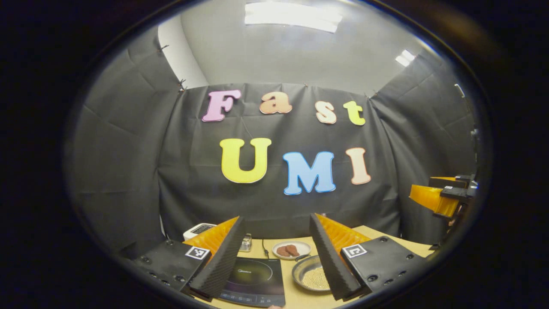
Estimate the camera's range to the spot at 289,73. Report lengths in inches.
83.7 inches
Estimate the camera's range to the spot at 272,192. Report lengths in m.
0.852 metres
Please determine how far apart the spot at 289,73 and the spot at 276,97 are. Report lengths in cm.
160.7 centimetres
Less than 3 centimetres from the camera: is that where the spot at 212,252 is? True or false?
false
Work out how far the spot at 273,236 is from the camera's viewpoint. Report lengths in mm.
791 millimetres
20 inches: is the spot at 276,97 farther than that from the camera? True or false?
true
